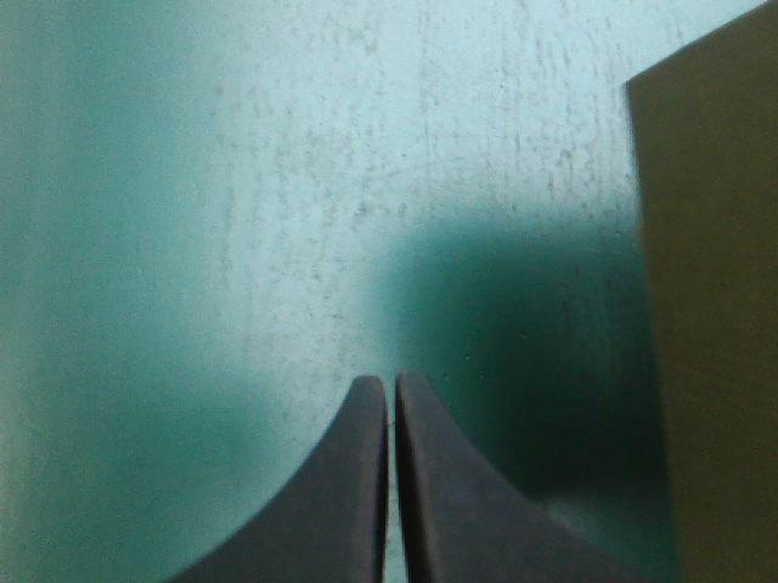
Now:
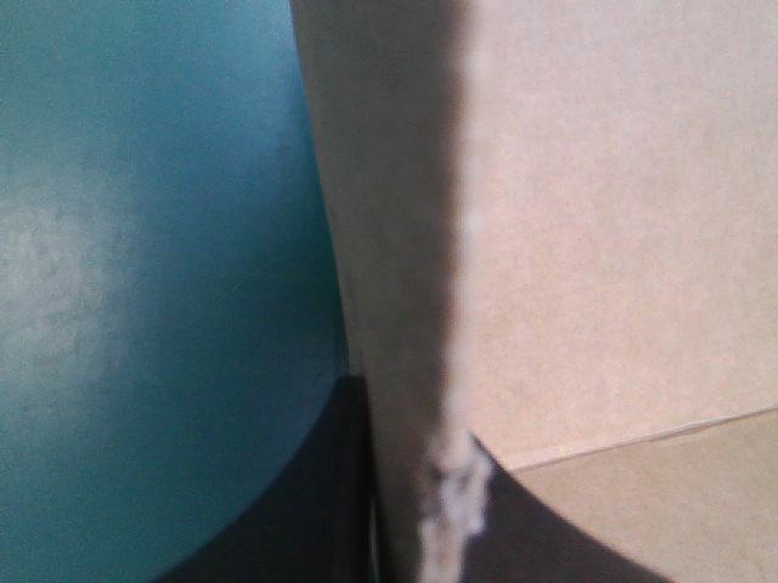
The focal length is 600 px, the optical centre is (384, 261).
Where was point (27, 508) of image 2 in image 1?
out of view
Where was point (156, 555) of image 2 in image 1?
out of view
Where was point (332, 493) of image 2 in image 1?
on the gripper
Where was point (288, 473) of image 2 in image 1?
on the gripper
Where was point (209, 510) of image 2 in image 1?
out of view
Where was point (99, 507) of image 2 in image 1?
out of view
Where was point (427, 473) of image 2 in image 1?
on the gripper
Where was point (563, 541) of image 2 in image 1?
on the gripper
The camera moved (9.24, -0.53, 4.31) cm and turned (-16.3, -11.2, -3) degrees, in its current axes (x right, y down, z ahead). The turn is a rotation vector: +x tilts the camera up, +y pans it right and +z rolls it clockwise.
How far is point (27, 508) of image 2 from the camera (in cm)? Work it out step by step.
Match in image 1: out of view, so can't triangulate
Depth by eye ~ 23.0 cm
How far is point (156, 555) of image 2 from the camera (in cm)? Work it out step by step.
Match in image 1: out of view, so can't triangulate
Depth by eye ~ 23.8 cm
